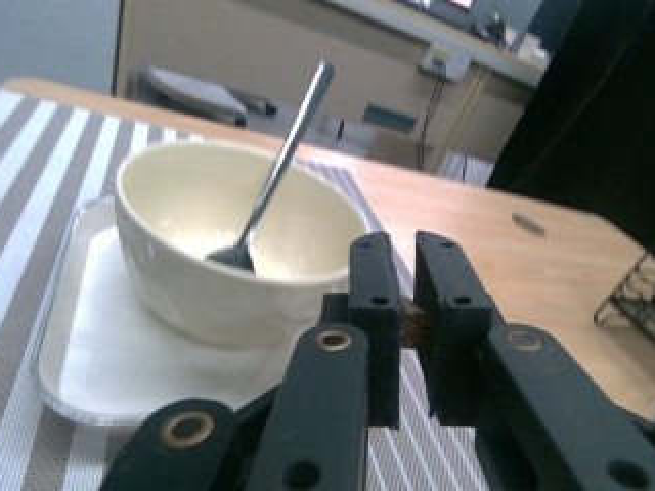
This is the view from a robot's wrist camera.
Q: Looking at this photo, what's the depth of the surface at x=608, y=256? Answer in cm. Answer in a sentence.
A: The surface at x=608, y=256 appears at a camera distance of 55.4 centimeters.
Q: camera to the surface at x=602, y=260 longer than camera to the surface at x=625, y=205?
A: nope
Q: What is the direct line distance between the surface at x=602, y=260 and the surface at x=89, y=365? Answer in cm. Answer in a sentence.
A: Going straight from the surface at x=602, y=260 to the surface at x=89, y=365 covers 56.5 centimeters.
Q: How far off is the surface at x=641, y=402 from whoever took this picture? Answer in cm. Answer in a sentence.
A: The surface at x=641, y=402 sits 31.0 centimeters from the camera.
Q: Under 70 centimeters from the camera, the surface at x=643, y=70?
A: nope
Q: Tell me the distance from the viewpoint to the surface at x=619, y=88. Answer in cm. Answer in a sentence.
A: In this image, the depth of the surface at x=619, y=88 is roughly 136.1 centimeters.
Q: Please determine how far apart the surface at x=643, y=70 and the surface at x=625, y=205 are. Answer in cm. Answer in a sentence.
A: As the crow flies, the surface at x=643, y=70 to the surface at x=625, y=205 is 43.1 centimeters.
